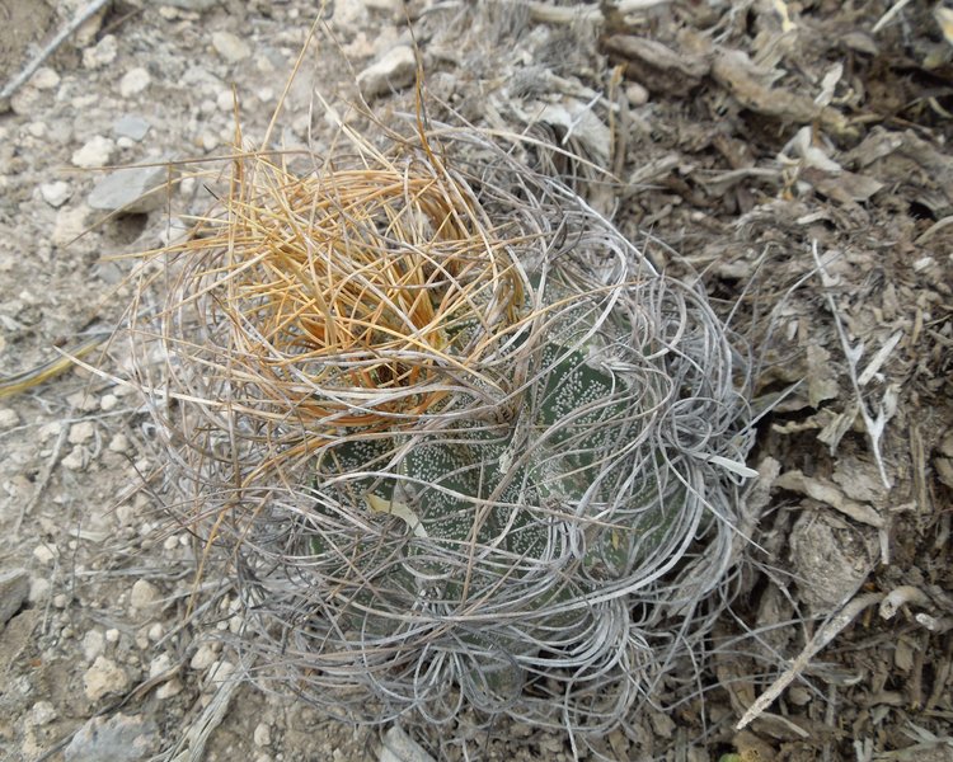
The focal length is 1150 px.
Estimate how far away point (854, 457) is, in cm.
30.9
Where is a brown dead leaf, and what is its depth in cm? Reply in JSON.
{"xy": [770, 97], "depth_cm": 35.9}
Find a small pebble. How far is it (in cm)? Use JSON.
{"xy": [389, 73], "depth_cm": 37.8}
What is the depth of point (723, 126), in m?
0.367
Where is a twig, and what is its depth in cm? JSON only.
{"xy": [854, 379], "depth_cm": 30.8}
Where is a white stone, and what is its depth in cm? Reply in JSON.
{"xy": [114, 739], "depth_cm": 30.5}
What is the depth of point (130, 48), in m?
0.392
